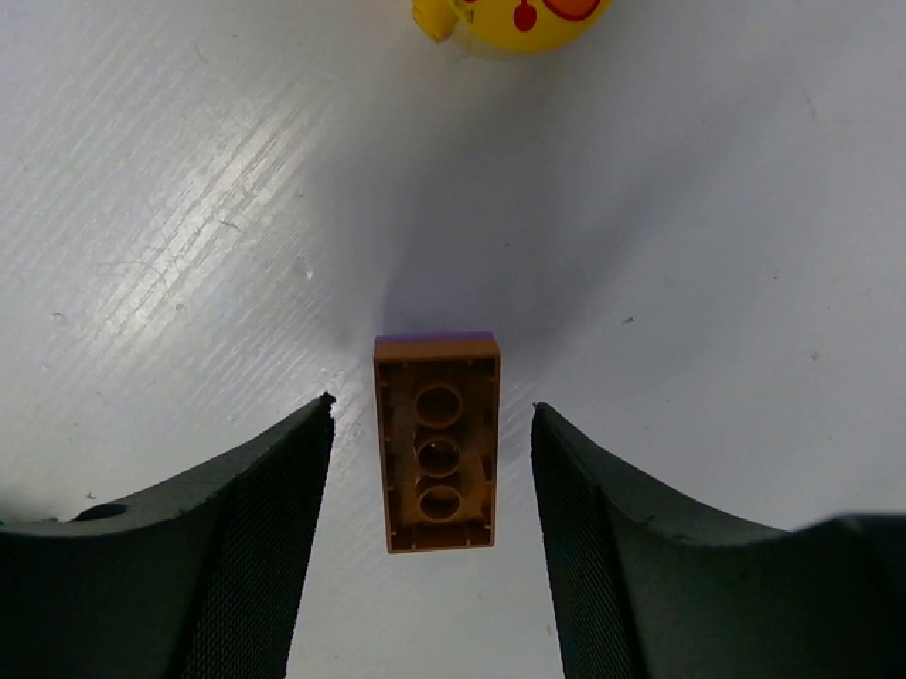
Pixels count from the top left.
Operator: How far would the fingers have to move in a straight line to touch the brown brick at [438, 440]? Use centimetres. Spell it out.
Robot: one centimetre
